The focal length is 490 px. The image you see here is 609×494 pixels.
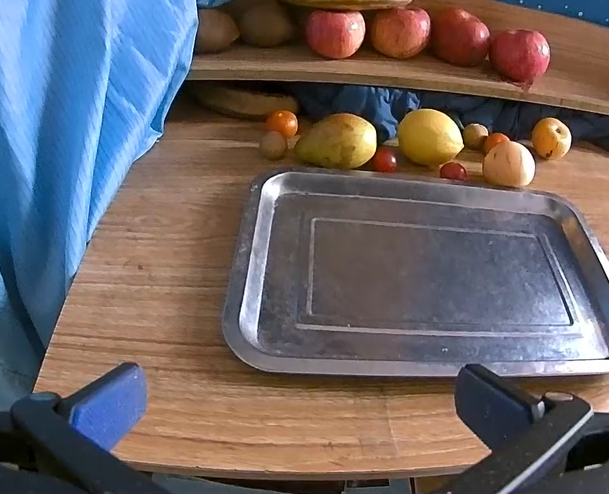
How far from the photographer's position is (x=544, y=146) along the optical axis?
475 mm

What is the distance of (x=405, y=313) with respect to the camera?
32.7 centimetres

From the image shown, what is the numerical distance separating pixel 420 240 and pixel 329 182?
9.4cm

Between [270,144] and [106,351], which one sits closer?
[106,351]

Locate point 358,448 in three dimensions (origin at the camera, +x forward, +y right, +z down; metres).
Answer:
(0.253, 0.030, 0.113)

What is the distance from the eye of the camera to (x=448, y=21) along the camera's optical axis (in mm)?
472

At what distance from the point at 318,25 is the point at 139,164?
0.23m

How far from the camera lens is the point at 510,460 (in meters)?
0.07

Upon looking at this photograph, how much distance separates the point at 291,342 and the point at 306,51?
331 millimetres

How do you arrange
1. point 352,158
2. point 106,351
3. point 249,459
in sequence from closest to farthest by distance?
point 249,459, point 106,351, point 352,158

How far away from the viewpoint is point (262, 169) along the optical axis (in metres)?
0.45

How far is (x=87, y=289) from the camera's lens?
32.4cm

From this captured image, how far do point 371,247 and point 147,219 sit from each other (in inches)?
7.20

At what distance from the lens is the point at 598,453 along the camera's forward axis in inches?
2.88

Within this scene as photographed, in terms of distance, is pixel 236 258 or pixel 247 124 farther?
pixel 247 124

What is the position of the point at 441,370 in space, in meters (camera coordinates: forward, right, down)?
(0.276, 0.083, 0.074)

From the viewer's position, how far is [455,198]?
1.367 feet

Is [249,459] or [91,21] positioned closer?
[249,459]

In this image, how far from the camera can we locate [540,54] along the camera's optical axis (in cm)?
45.2

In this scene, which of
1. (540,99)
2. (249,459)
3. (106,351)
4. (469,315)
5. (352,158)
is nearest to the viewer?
(249,459)

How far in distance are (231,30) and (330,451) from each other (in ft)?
1.38

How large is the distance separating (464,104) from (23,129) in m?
0.43

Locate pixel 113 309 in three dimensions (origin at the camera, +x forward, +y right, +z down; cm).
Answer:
(31.2, -13.1, 4.3)
